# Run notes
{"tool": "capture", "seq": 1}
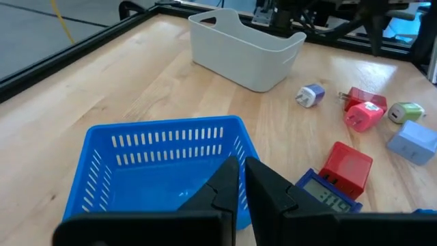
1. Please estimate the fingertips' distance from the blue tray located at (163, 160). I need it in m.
about 0.165m
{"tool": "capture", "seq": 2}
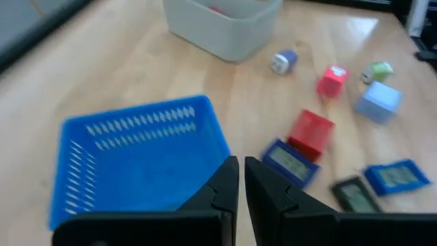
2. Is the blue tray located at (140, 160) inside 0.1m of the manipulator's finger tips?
no
